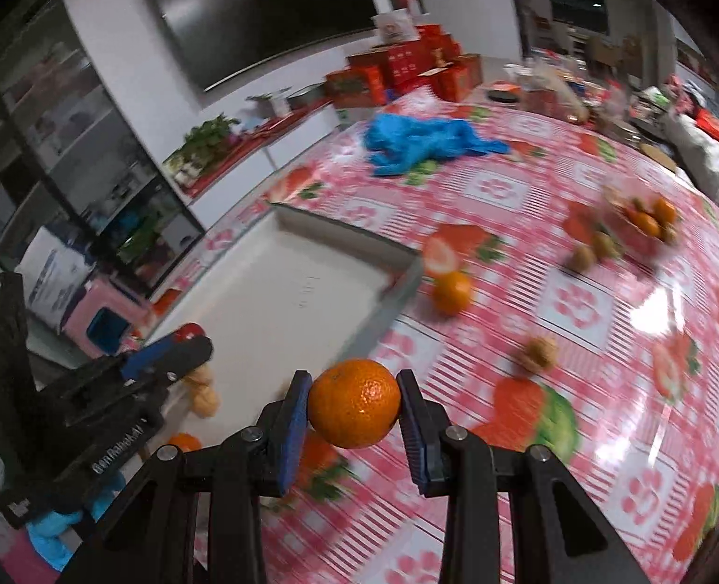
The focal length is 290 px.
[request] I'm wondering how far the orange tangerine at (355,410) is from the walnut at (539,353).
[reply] approx 14.5 centimeters
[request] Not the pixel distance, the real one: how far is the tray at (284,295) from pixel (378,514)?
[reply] roughly 21.4 centimeters
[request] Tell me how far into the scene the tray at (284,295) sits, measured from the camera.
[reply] Looks like 28.2 centimeters.
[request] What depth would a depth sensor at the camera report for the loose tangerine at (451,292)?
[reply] 20.9 centimeters.
